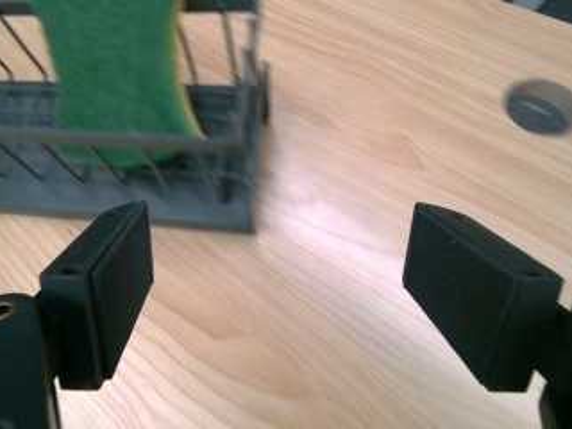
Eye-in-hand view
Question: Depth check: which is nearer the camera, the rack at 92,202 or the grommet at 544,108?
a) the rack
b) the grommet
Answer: a

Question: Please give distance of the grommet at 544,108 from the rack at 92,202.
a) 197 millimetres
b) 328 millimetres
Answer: b

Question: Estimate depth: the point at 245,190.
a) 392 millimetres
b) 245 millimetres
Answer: b

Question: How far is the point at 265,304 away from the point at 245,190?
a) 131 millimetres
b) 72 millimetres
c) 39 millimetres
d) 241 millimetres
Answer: b

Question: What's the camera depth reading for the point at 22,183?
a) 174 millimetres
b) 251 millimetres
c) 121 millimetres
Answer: b

